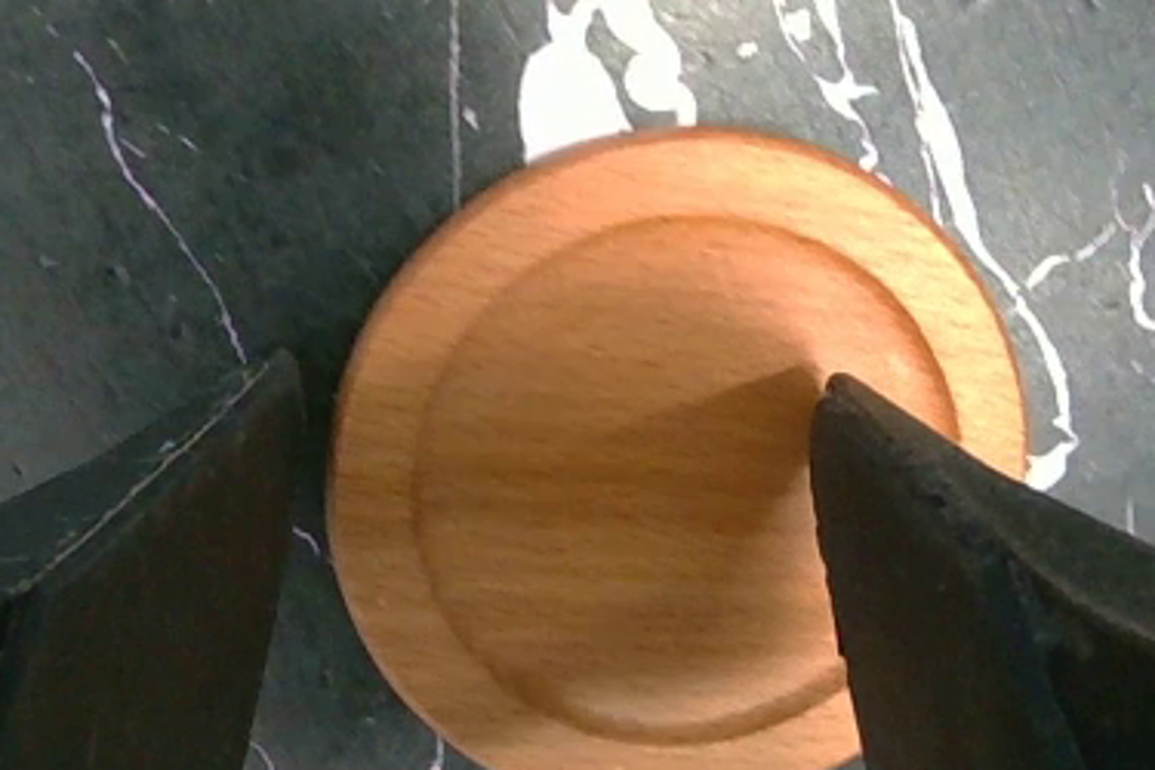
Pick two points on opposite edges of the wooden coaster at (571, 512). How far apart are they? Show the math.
True size ≈ 8.8 cm
Edge pixels: (483, 761), (831, 158)
Size in pixels = sqrt((831 - 483)^2 + (761 - 158)^2) = 696 px
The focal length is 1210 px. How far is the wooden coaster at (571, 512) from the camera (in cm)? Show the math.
Depth = focal length * true size / size in pixels = 1210 * 8.8 / 696 = 15.3 cm
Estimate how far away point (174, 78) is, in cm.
14.4
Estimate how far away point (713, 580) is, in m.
0.155
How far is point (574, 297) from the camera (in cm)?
14.7
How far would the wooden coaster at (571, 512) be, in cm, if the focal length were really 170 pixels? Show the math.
Depth = focal length * true size / size in pixels = 170 * 8.8 / 696 = 2.1 cm
